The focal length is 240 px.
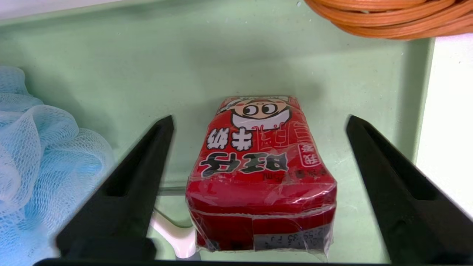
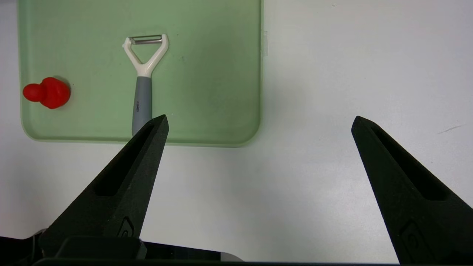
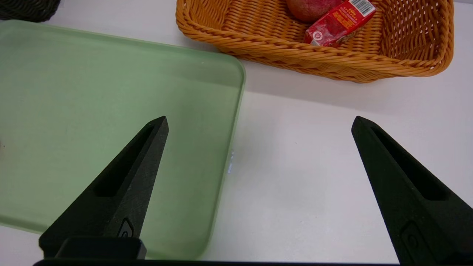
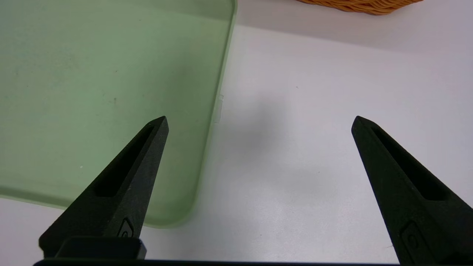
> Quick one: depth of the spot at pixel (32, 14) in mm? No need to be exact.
around 266 mm
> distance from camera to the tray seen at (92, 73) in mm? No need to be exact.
around 256 mm
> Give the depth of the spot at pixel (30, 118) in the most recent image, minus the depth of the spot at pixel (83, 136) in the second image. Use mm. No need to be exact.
-111 mm
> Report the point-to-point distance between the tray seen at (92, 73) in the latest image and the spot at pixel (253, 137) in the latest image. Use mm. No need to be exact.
around 185 mm
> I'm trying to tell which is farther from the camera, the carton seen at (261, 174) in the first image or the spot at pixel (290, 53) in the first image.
the spot at pixel (290, 53) in the first image
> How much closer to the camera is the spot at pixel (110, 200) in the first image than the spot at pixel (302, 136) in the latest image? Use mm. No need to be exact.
177 mm
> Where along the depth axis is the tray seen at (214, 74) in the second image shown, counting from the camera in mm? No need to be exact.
around 307 mm
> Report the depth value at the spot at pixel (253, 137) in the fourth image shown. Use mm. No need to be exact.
around 248 mm
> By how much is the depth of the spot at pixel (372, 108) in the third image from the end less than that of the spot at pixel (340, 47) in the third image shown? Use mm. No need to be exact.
62 mm
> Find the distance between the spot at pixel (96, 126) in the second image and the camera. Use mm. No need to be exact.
around 353 mm
